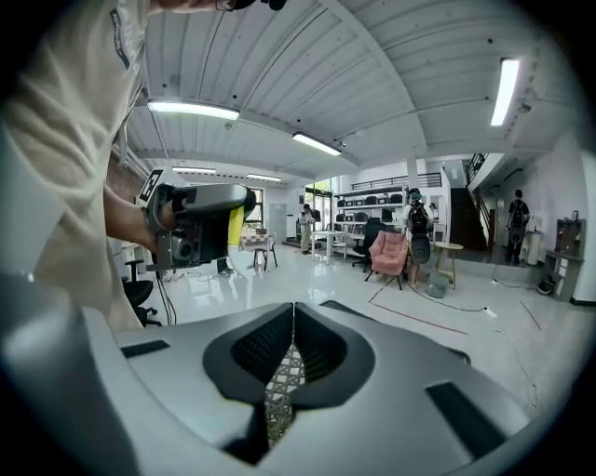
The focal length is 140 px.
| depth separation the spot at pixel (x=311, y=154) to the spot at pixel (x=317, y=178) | 1.60 m |
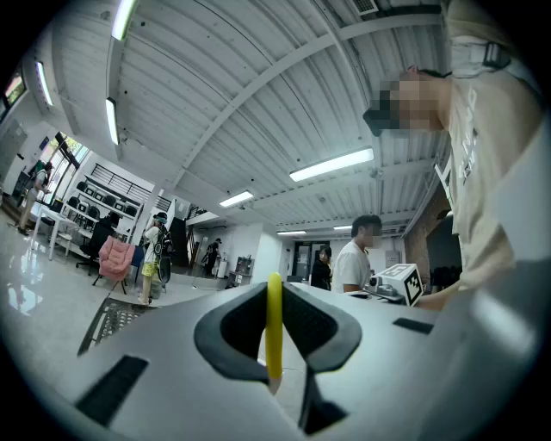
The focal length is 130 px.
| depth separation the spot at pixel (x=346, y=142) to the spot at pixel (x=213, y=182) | 1.49 m |
